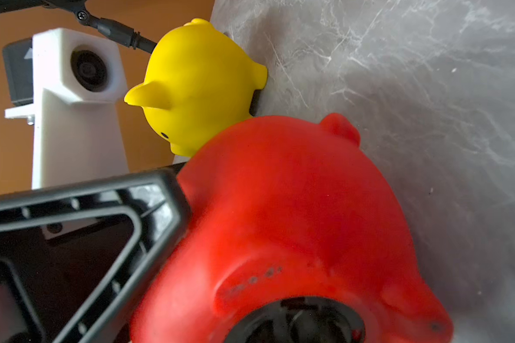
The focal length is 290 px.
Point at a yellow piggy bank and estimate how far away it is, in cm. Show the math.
Pixel: (203, 77)
Edge pixels: (160, 134), (234, 42)
Apparent size = sqrt((234 - 160)^2 + (134 - 42)^2) = 118 px
Real size ≈ 10.4 cm
Depth = focal length * real size / apparent size = 290 * 10.4 / 118 = 25.6 cm
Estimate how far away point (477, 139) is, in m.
0.118
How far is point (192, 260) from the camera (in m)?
0.077
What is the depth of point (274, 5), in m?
0.323
